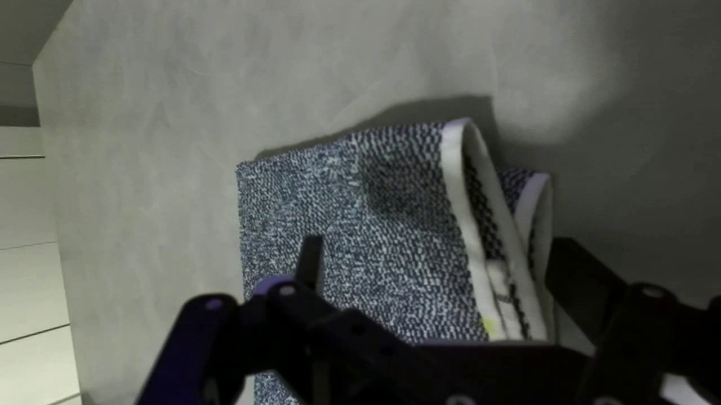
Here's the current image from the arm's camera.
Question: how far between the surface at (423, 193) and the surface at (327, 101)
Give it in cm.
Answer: 10.9

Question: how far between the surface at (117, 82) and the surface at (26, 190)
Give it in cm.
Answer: 168.3

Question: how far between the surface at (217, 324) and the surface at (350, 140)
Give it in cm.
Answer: 13.5

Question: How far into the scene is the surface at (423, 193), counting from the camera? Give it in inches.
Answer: 7.5

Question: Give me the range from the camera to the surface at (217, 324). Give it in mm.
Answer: 100

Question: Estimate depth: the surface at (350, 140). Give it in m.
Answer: 0.215

